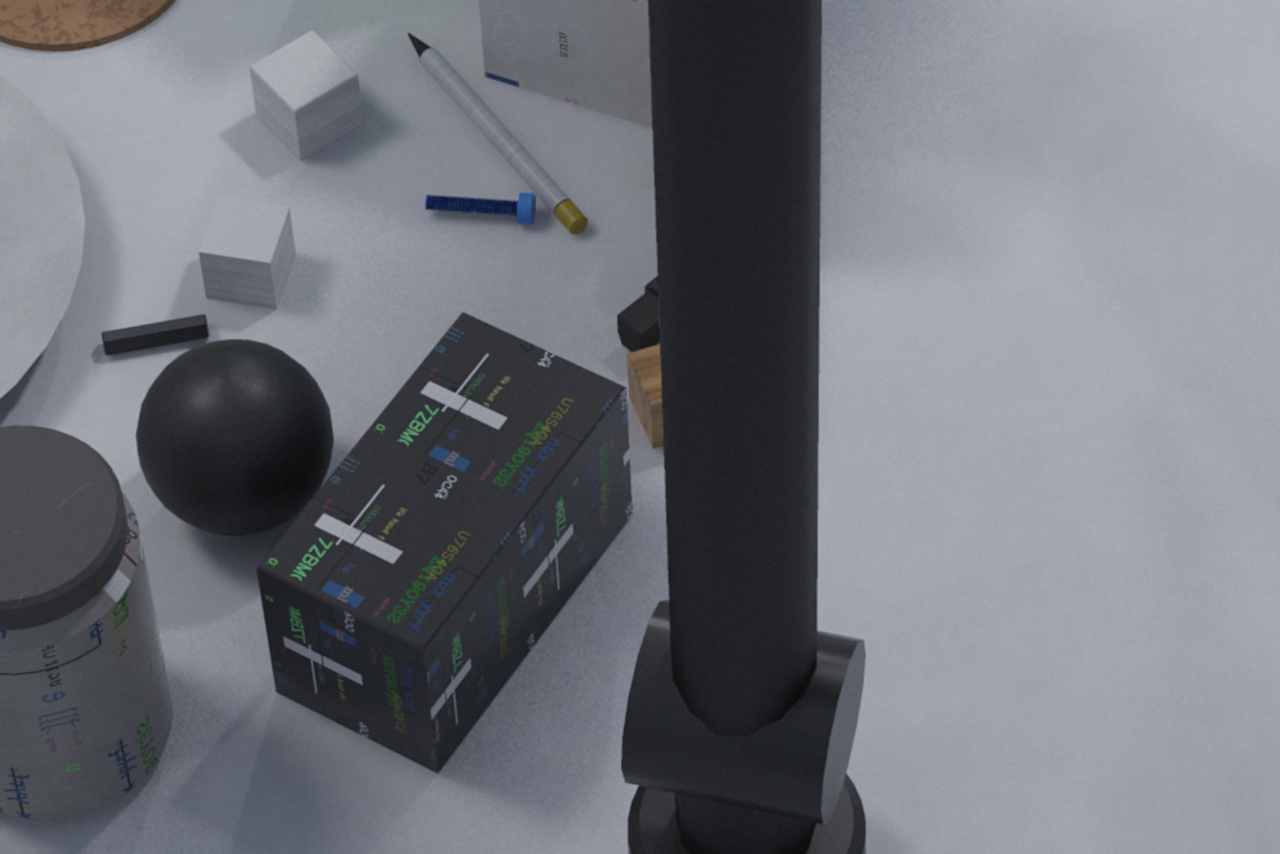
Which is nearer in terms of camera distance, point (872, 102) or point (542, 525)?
point (542, 525)

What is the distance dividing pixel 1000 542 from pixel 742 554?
272mm

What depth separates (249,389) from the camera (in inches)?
60.85

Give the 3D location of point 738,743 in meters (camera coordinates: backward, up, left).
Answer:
(-1.397, -0.095, -0.030)

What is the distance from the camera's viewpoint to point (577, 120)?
170.2 centimetres

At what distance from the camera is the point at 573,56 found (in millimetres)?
1685

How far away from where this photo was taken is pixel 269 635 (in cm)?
152.2

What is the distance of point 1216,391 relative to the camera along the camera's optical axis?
1.617 m

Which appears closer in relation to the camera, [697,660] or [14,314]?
[697,660]

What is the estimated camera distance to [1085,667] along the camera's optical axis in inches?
60.92

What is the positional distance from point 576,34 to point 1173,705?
33.6cm

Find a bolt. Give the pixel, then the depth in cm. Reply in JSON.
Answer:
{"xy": [487, 206], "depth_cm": 166.8}

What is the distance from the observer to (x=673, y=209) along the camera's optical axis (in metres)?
1.218

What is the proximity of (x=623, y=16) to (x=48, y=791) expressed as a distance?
0.357 meters

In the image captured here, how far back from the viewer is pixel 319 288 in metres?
1.656

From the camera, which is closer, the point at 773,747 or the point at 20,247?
the point at 773,747

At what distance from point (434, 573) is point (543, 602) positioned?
2.73 inches

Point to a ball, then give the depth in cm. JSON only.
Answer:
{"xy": [234, 437], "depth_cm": 154.1}

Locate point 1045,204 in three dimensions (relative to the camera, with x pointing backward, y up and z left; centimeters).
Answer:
(-167.1, 8.0, -14.6)
